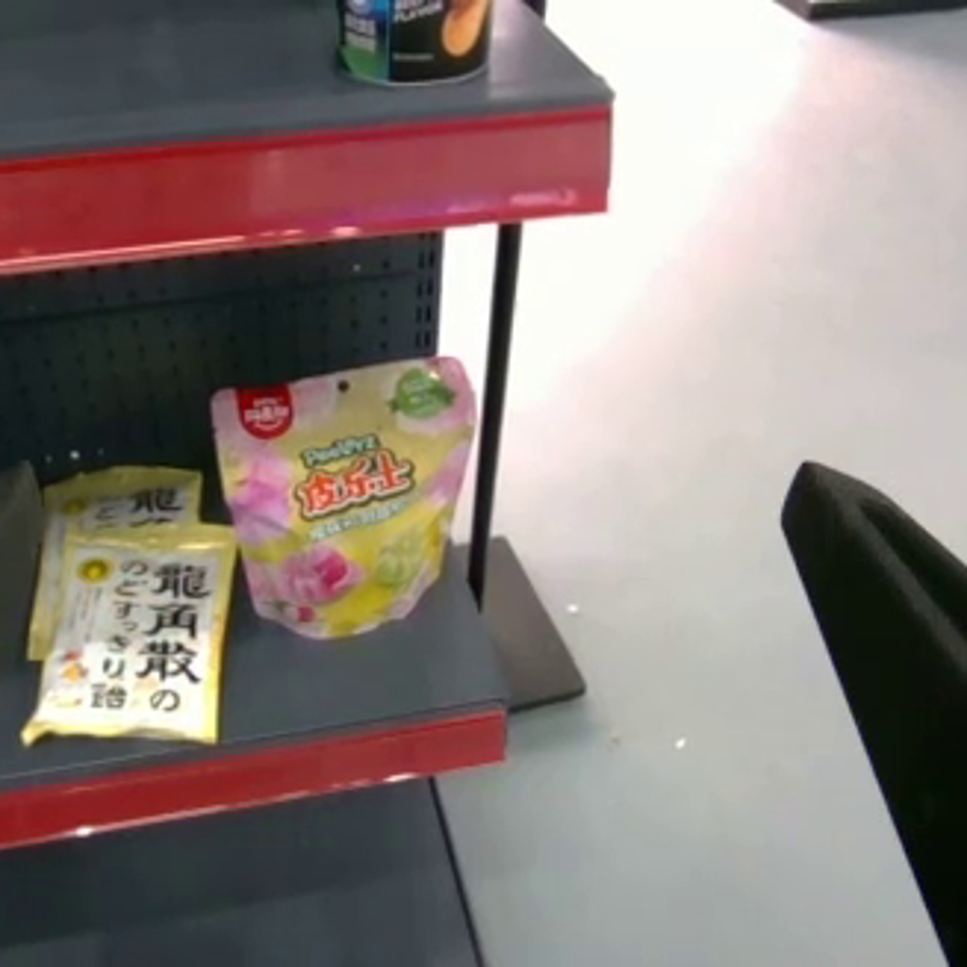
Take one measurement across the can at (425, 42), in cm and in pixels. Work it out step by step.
Physical span ~ 5.8 cm
Endpoints: (343, 42), (487, 42)
Apparent span = 487 - 343 = 144 px
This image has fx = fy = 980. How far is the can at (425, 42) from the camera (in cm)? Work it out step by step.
Depth = focal length * physical span / apparent span = 980 * 5.8 / 144 = 39.5 cm
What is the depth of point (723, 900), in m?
1.15
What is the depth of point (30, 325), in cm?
74.4
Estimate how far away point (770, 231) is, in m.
2.14
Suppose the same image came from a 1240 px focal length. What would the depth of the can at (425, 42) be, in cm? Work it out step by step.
Depth = focal length * physical span / apparent span = 1240 * 5.8 / 144 = 49.9 cm
